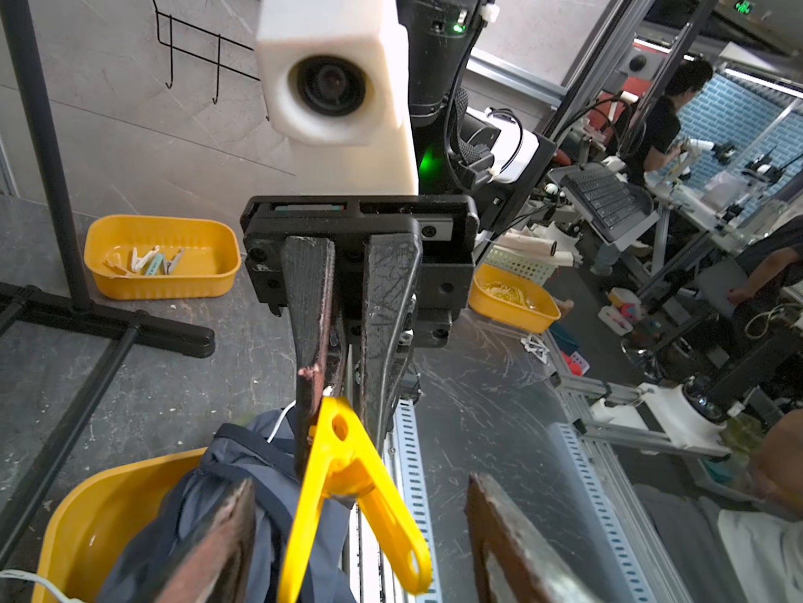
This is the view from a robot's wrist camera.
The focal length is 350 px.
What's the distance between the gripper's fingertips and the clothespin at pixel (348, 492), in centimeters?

0.4 cm.

